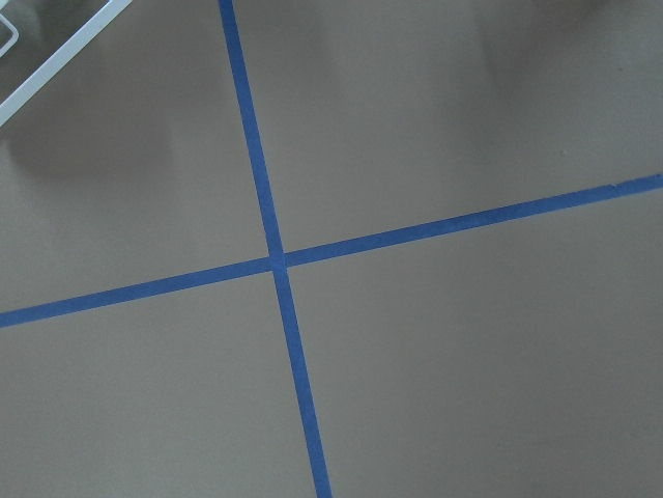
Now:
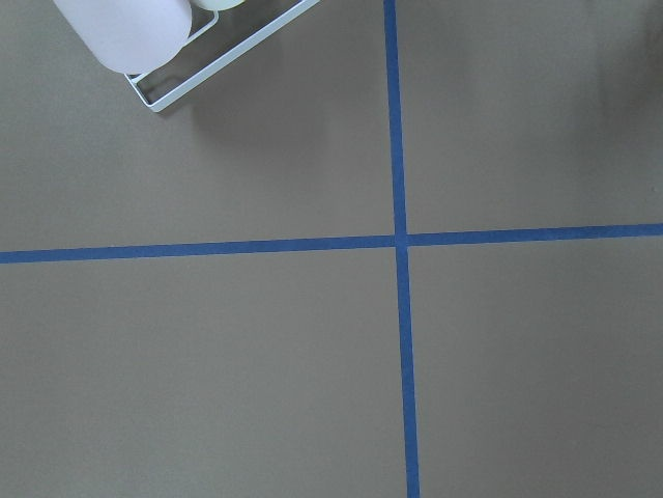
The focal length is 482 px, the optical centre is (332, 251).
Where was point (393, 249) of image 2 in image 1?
[270, 274]
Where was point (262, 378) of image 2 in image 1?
[139, 453]
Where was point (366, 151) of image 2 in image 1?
[220, 163]
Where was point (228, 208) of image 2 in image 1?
[67, 256]
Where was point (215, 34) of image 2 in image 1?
[23, 52]
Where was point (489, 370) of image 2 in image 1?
[405, 399]
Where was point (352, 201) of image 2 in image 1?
[213, 225]
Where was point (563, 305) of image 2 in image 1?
[478, 307]
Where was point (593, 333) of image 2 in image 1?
[519, 335]
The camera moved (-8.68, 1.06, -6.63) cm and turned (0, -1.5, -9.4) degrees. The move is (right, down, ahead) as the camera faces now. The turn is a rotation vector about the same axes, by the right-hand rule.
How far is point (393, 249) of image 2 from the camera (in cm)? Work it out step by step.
Match in image 1: (270, 274)
Lens distortion: small
Without the rotation = (270, 274) rotated by (0, 1.5, 9.4) degrees = (280, 265)
Parallax in x = 280 - 393 = -113 px
Pixels from centre = 280 - 332 = -52 px
Depth = (focal length · move right - pixels from centre · move ahead) / parallax = (482 · (-8.68) - (-52) · (-6.63)) / (-113) = (-4183.76 - 344.76) / (-113) = -4528.52 / (-113) = 40.1 cm
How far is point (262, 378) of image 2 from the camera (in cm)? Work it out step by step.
Match in image 1: (139, 453)
Lens distortion: small
Without the rotation = (139, 453) rotated by (0, 1.5, 9.4) degrees = (124, 418)
Parallax in x = 124 - 262 = -138 px
Pixels from centre = 124 - 332 = -208 px
Depth = (focal length · move right - pixels from centre · move ahead) / parallax = (482 · (-8.68) - (-208) · (-6.63)) / (-138) = (-4183.76 - 1379.04) / (-138) = -5562.8 / (-138) = 40.3 cm
